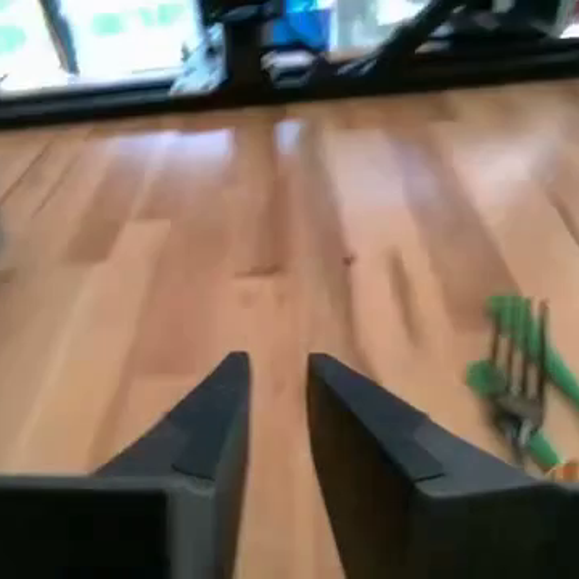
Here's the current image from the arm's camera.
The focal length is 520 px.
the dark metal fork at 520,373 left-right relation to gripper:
right
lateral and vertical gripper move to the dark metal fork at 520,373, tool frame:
right 13 cm, down 7 cm
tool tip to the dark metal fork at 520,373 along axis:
12 cm
